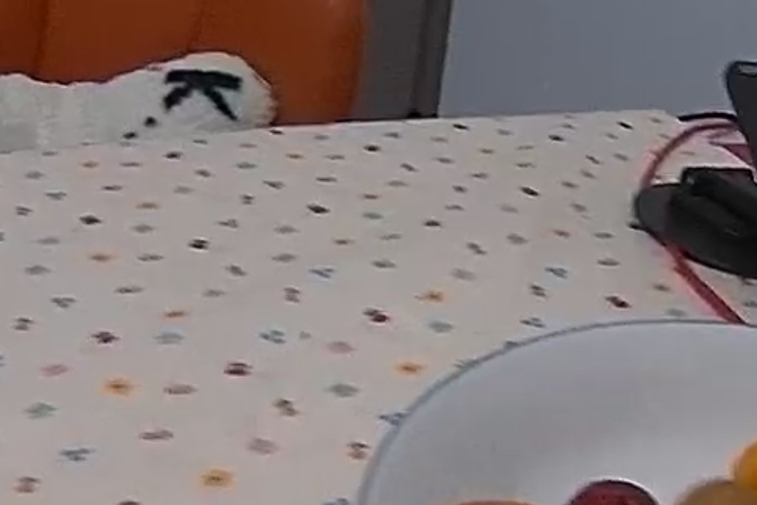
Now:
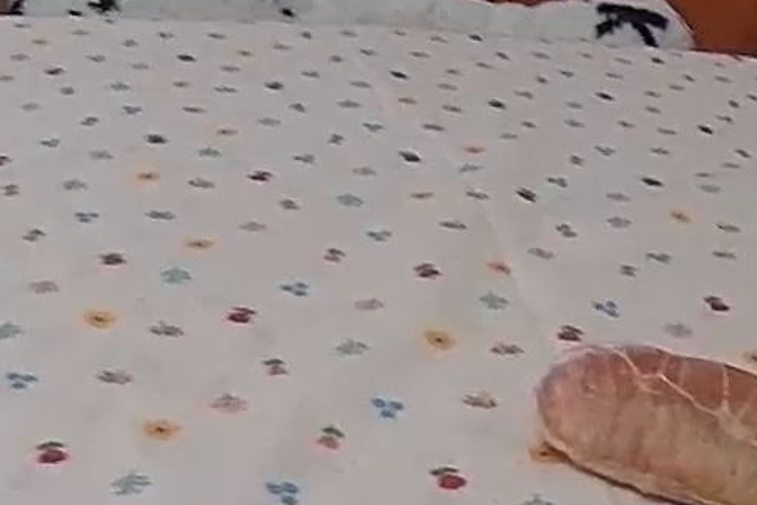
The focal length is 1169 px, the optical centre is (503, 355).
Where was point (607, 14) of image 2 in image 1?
[175, 83]
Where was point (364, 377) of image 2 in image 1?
out of view
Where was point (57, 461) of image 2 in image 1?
out of view
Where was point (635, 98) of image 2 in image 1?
[126, 215]
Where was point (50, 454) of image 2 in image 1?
out of view
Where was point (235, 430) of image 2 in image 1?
out of view
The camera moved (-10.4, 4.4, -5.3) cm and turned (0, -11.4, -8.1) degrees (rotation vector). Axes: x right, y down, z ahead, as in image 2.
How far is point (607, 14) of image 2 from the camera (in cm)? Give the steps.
Match in image 1: (175, 83)
Lens distortion: too large to triangulate
Depth ~ 74.4 cm
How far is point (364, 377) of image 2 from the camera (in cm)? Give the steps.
Match in image 1: out of view, so can't triangulate
Depth ~ 28.3 cm
